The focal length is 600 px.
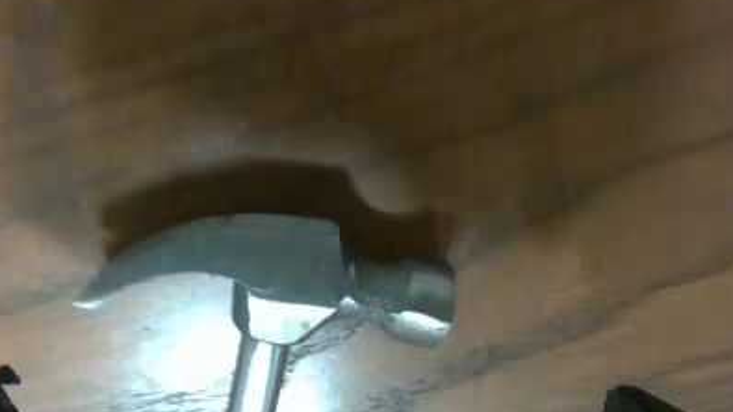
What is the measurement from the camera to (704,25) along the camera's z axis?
0.111m

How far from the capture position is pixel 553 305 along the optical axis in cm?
12.4

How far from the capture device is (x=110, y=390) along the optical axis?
12.5 centimetres

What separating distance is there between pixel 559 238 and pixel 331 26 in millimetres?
59

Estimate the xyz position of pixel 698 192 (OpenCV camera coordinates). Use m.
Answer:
(0.062, -0.003, 0.119)

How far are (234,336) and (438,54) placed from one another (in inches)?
2.70

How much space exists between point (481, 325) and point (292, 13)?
0.071 metres

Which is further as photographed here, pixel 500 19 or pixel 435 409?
pixel 435 409

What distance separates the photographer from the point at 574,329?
126 mm

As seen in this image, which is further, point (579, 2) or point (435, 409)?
point (435, 409)

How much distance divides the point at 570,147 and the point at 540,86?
13 millimetres

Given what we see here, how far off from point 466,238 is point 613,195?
0.028 metres

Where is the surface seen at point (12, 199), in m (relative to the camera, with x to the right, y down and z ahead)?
(-0.070, -0.001, 0.112)

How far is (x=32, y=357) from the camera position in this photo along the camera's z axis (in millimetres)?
121

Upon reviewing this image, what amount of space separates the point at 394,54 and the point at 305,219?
1.33 inches

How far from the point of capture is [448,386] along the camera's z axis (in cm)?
12.8

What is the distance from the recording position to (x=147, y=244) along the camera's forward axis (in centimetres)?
11.6

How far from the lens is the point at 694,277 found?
124 millimetres

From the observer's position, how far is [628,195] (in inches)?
4.67

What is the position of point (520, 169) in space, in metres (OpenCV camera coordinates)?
(0.028, -0.007, 0.116)
